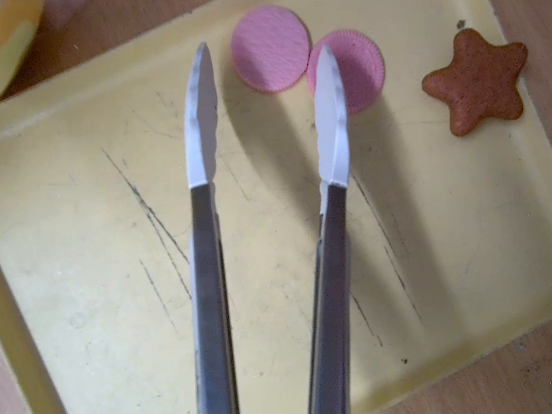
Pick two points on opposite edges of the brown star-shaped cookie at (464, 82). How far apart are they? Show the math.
Real size ≈ 4.7 cm
Opposite edges: (423, 79), (515, 86)
Size in the image = √((515 - 423)² + (86 - 79)²) = 92 px
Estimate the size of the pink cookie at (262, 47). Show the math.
Real size ≈ 4.3 cm
Opposite edges: (231, 41), (307, 56)
Size in the image = √((307 - 231)² + (56 - 41)²) = 77 px
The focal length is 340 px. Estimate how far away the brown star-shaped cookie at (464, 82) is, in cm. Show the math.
Depth = focal length · real size / size in the image = 340 · 4.7 / 92 = 17.4 cm
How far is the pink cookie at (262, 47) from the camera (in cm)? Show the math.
Depth = focal length · real size / size in the image = 340 · 4.3 / 77 = 19.0 cm
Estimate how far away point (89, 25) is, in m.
0.19
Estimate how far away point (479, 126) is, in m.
0.19
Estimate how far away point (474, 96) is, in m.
0.18
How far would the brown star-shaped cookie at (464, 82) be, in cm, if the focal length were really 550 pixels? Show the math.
Depth = focal length · real size / size in the image = 550 · 4.7 / 92 = 28.1 cm
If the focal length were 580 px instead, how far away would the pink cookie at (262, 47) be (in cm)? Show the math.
Depth = focal length · real size / size in the image = 580 · 4.3 / 77 = 32.4 cm
